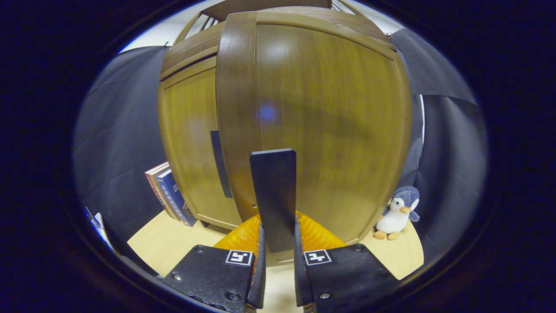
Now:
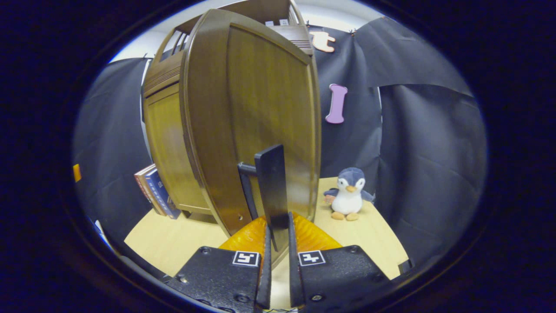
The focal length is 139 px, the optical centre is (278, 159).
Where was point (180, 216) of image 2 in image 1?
[197, 224]
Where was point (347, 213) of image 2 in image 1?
[390, 233]
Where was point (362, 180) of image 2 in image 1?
[417, 200]
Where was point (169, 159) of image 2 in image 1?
[187, 157]
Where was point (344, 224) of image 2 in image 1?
[384, 243]
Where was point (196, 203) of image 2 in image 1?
[218, 215]
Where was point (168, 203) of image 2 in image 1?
[183, 209]
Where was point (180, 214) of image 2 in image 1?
[197, 223]
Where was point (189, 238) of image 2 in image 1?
hidden
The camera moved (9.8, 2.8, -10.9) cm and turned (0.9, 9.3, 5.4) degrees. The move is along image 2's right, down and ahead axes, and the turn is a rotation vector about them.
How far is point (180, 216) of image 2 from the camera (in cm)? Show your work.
Match in image 1: (197, 224)
Lens distortion: too large to triangulate
Depth by eye ≈ 51.0 cm
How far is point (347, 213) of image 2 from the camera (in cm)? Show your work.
Match in image 1: (390, 233)
Lens distortion: too large to triangulate
Depth by eye ≈ 46.7 cm
